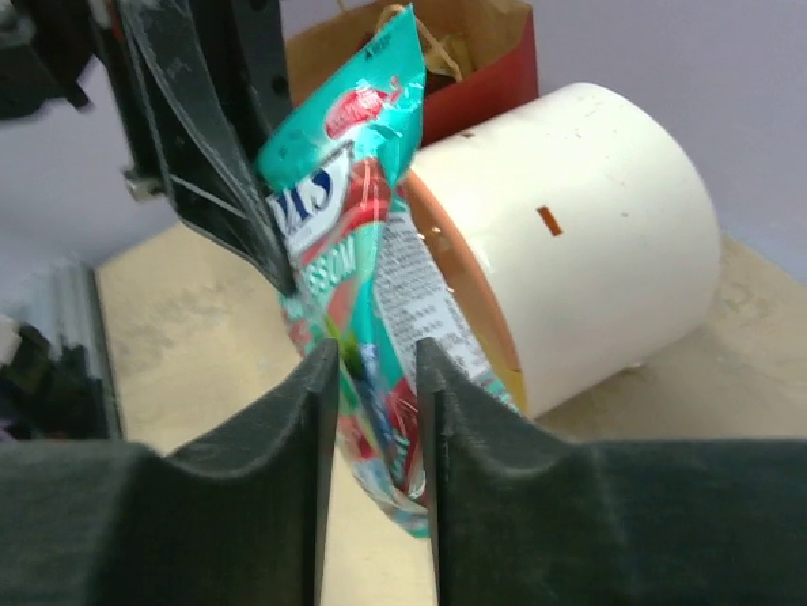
Estimate how much forward motion is left before the fingertips draw level with the packet. (in millimetres) about 10 millimetres
